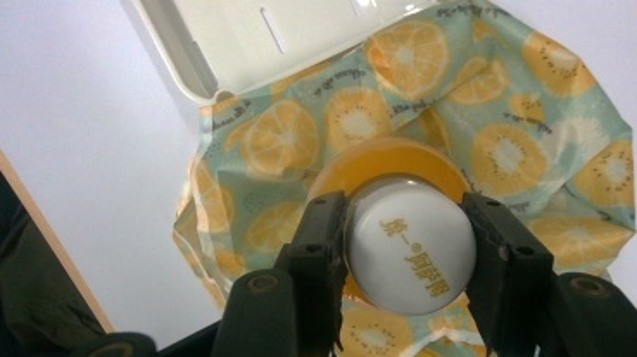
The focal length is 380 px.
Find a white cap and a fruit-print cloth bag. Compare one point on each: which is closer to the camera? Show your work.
White cap: pixel (409, 240), depth ~ 9.0 cm
Fruit-print cloth bag: pixel (458, 81), depth ~ 23.4 cm
Comparison: 9.0 < 23.4
Closer: white cap
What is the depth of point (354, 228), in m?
0.09
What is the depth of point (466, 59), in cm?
22.8
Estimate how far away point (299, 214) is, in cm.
28.5
